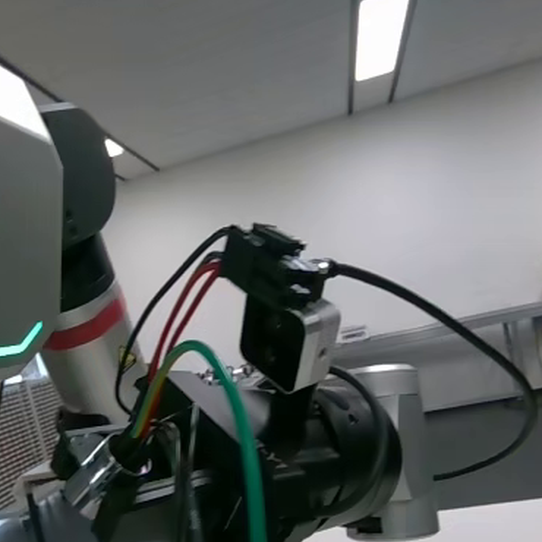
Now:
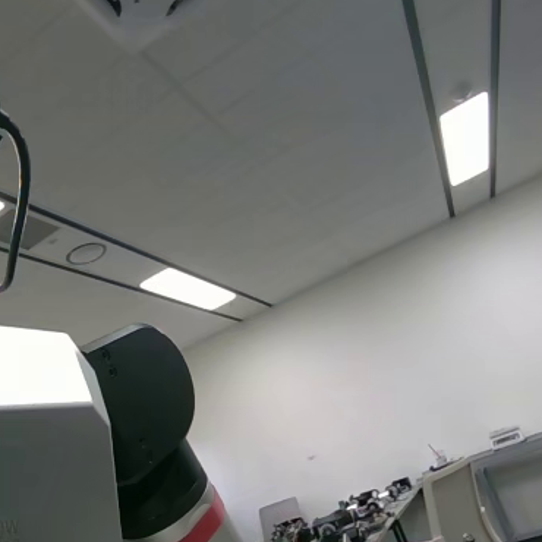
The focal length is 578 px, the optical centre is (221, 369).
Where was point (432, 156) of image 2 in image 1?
[345, 43]
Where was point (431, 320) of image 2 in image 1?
[311, 213]
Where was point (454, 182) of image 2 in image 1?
[359, 77]
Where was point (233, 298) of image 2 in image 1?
[120, 153]
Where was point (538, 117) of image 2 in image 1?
[449, 28]
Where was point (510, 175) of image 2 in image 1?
[411, 82]
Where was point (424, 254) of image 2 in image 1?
[316, 146]
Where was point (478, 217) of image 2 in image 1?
[373, 119]
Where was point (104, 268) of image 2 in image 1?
out of view
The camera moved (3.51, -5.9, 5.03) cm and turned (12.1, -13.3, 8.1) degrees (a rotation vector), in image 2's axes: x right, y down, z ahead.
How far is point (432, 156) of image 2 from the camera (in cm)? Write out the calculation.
In image 1: (345, 43)
Lens distortion: small
With the camera's turn undone = (345, 43) rotated by (-12.1, 13.3, -8.1) degrees = (436, 150)
Disparity in y = 150 - 156 = -6 px, too small to triangulate
Depth by eye: about 361.5 cm
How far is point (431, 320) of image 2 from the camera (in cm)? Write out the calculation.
In image 1: (311, 213)
Lens distortion: small
With the camera's turn undone = (311, 213) rotated by (-12.1, 13.3, -8.1) degrees = (435, 312)
Disparity in y = 312 - 320 = -8 px, too small to triangulate
Depth by eye: about 465.6 cm
